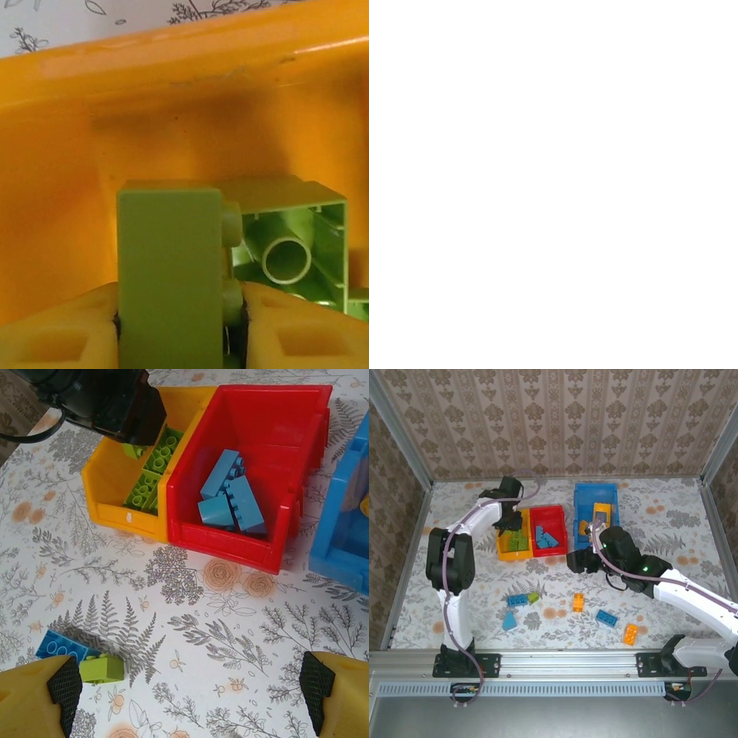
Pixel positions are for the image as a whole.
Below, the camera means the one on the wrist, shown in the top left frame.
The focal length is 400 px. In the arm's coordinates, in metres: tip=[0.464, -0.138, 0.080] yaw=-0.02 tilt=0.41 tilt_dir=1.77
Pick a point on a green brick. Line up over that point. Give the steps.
Green brick: pixel (169, 258)
Going straight down, the gripper lands at: (181, 301)
Gap right in the picture ≈ 0.001 m
Gap up in the picture ≈ 0.018 m
Picture right, in the arm's axes = (cos(yaw), sin(yaw)) = (cos(-0.02), sin(-0.02)) = (1.000, -0.020)
Picture up, in the arm's axes = (-sin(yaw), cos(yaw)) = (0.020, 1.000)
Move = gap right × picture right + gap up × picture up = 0.001 × (1.000, -0.020) + 0.018 × (0.020, 1.000) = (0.001, 0.018) m
Goal = tip + move = (0.464, -0.138) + (0.001, 0.018) = (0.465, -0.120) m
Distance to move = √(0.001² + 0.018²) = 0.018 m
Lined up before moving (within 0.02 m)? 0.018 < 0.02, so yes
